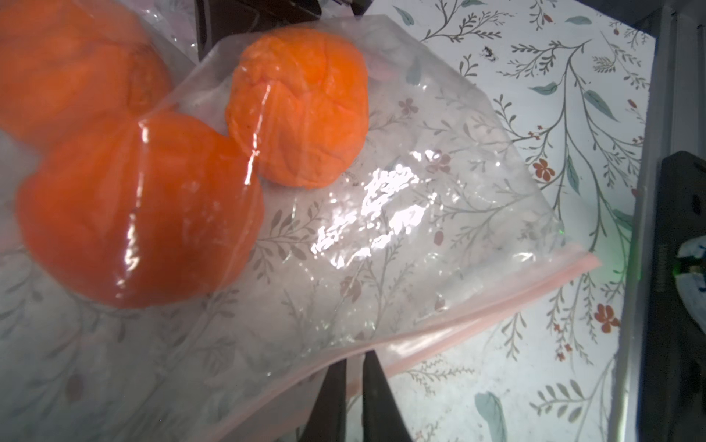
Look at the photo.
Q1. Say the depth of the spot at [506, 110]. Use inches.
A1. The spot at [506, 110] sits about 7.5 inches away.

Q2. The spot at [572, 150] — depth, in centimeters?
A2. Approximately 18.5 centimeters.

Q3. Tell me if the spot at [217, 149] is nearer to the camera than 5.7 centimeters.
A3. no

